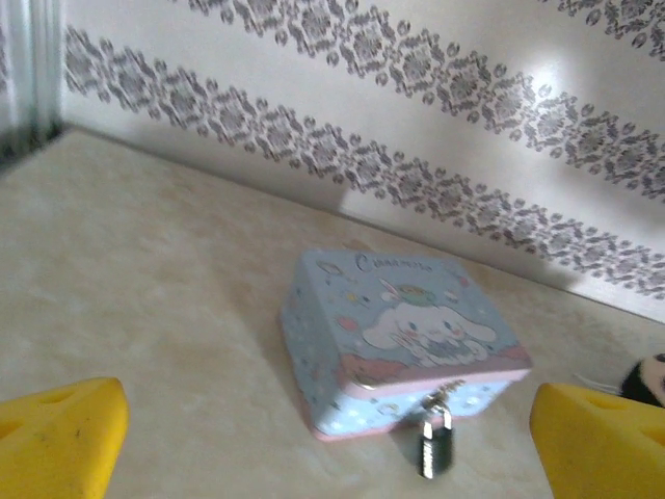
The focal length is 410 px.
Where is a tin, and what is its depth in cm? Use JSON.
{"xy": [405, 338], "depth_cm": 29.4}
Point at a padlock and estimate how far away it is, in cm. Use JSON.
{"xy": [436, 447], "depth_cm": 29.1}
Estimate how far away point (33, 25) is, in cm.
41.6
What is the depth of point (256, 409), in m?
0.29
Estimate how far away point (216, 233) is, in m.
0.43
